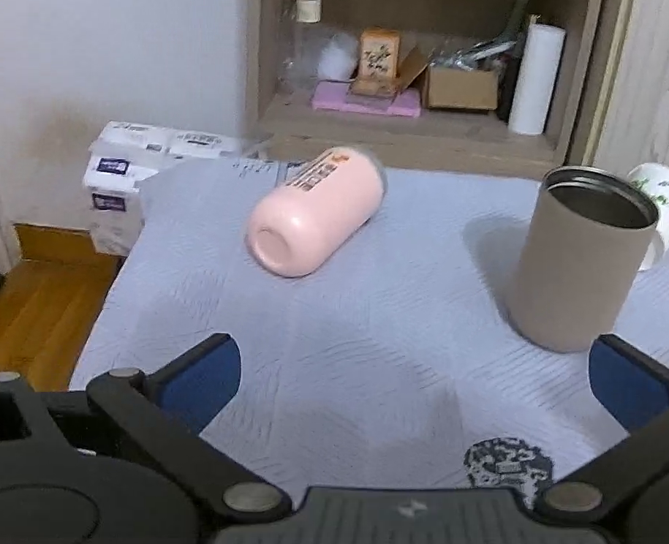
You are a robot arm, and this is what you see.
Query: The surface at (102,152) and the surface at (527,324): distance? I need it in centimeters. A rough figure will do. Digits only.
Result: 88
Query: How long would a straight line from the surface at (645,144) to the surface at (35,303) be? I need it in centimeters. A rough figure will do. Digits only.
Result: 150
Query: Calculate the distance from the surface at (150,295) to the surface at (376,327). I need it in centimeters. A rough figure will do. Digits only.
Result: 16
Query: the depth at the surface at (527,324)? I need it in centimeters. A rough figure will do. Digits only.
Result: 34
